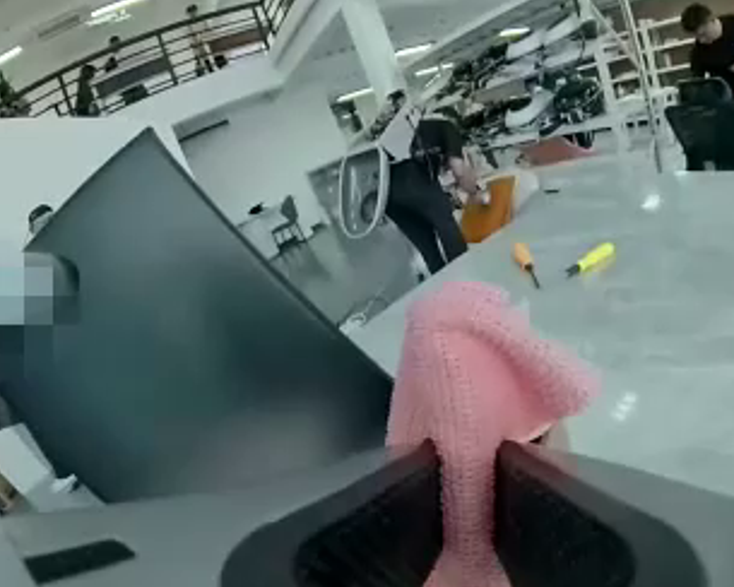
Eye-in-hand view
Estimate the distance from the camera to the surface at (494, 191). (Unit: m)
Answer: 2.41
What's the depth of the surface at (516, 263) in this frame in m?
Answer: 0.64
Which is the far one, the surface at (525, 56) or the surface at (655, 241)?
Answer: surface at (525, 56)
How far would I have to move to get from the surface at (516, 263) to the surface at (528, 208) in a straight line in m?
Answer: 1.76
How far does the surface at (528, 208) lie from the point of view of this shot in m?
Answer: 2.14
